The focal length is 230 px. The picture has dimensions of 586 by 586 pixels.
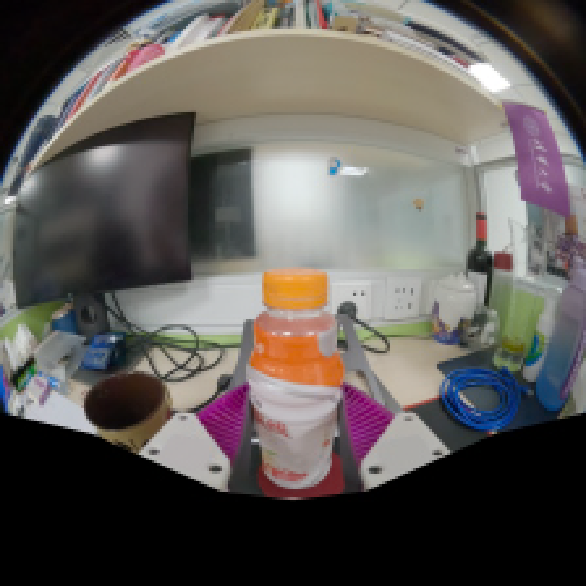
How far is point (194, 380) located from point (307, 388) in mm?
307

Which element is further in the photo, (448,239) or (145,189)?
(448,239)

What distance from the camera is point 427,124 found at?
0.308 metres

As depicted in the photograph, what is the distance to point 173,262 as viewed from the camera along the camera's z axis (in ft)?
1.151

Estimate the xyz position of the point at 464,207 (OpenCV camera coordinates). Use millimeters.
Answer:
(424, -209, 420)

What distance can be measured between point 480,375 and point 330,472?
29.0cm

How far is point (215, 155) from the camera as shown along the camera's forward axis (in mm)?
374

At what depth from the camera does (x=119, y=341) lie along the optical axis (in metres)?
0.335

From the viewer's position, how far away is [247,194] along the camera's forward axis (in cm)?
40.2

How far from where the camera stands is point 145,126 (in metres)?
0.254

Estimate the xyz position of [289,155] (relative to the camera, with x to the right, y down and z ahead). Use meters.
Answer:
(-0.010, -0.261, 0.384)

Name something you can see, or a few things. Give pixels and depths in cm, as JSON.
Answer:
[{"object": "orange-capped bottle", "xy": [296, 367], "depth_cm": 10.2}, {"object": "brown cup", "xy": [124, 406], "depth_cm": 15.8}]

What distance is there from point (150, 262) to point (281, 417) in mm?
353

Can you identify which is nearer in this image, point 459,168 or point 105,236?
point 105,236

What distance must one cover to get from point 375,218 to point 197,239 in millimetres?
357

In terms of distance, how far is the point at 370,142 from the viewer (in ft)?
1.220

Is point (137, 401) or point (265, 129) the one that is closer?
point (137, 401)

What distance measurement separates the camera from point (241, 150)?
14.74 inches
